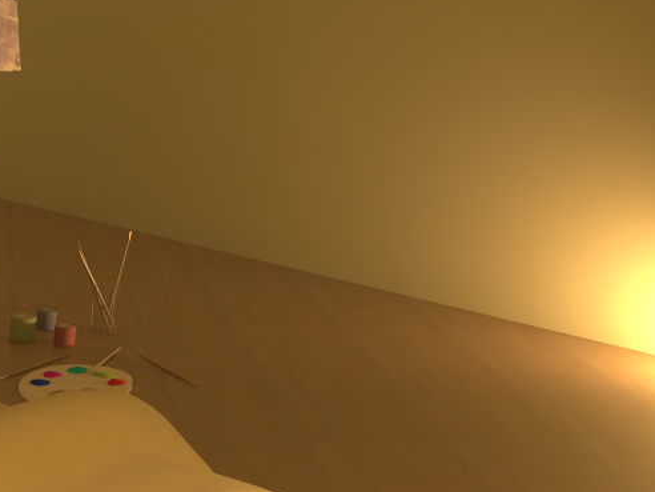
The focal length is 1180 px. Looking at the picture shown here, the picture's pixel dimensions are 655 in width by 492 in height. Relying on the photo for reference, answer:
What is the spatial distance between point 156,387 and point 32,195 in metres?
2.54

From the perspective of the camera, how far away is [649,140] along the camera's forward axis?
13.6 feet

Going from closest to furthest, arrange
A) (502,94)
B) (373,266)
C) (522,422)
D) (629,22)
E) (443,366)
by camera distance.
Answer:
1. (522,422)
2. (443,366)
3. (629,22)
4. (502,94)
5. (373,266)

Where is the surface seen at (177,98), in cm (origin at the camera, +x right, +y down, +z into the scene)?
(-64, -64, 516)

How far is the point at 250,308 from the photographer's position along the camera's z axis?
14.0ft

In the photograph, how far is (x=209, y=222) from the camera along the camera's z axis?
5158 mm

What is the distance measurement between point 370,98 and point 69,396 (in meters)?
3.04

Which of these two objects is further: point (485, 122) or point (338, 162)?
point (338, 162)

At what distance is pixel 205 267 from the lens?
15.8 feet

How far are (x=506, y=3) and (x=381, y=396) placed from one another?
1694 millimetres

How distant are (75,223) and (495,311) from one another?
1.99m

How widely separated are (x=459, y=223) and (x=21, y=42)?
2.32m

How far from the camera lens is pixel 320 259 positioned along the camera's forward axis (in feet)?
16.1

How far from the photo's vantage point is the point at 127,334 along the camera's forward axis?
12.5ft

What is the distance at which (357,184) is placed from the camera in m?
4.77

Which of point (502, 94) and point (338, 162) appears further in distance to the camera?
point (338, 162)

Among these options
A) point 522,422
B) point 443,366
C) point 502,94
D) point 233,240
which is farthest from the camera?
point 233,240

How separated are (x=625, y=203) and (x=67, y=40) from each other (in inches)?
105

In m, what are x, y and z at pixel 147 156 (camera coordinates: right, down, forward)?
(-0.79, -0.39, 5.28)

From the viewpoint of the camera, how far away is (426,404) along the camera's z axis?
11.3ft

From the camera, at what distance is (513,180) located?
175 inches

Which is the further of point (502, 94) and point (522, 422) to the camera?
point (502, 94)

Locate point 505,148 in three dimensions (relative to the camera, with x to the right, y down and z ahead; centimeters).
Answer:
(67, -37, 443)
